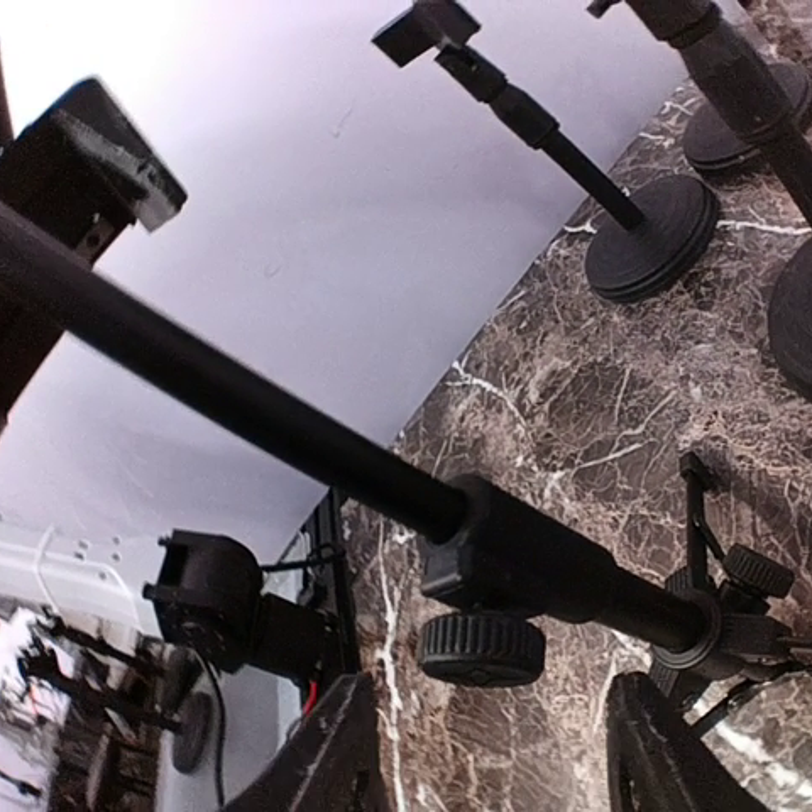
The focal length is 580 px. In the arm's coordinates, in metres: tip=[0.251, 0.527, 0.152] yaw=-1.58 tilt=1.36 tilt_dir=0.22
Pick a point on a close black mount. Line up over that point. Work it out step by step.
Close black mount: at (658, 232)
Going straight down, the gripper lands at: (783, 756)
Error right in the picture ≈ 0.033 m (as if seen from straight overhead; perspective puts the point's pixel left of the landing spot)
Error up in the picture ≈ 0.301 m
Picture right, in the arm's axes = (cos(yaw), sin(yaw)) = (cos(-1.58), sin(-1.58)) = (-0.009, -1.000)
Picture up, in the arm's axes = (-sin(yaw), cos(yaw)) = (1.000, -0.009)
Move = error right × picture right + error up × picture up = 0.033 × (-0.009, -1.000) + 0.301 × (1.000, -0.009) = (0.301, -0.036) m
Goal = tip + move = (0.251, 0.527) + (0.301, -0.036) = (0.552, 0.491) m
Distance to move = √(0.301² + (-0.036)²) = 0.303 m
Lined up already (within 0.02 m)? 0.303 ≥ 0.02, so no
